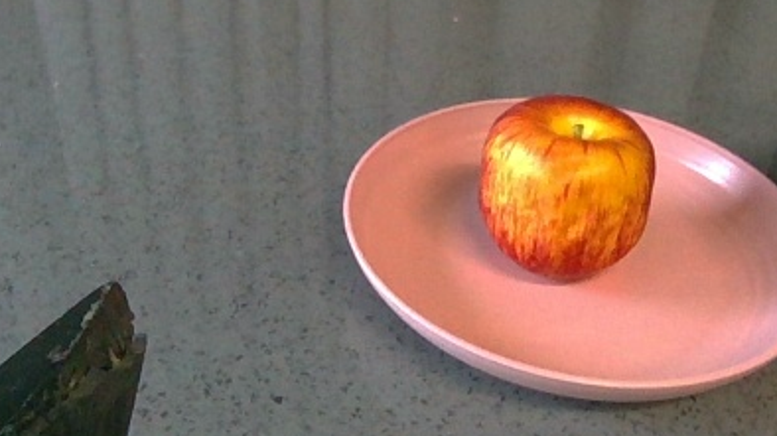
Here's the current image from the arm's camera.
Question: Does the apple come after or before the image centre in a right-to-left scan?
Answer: Before

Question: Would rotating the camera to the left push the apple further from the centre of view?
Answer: Yes

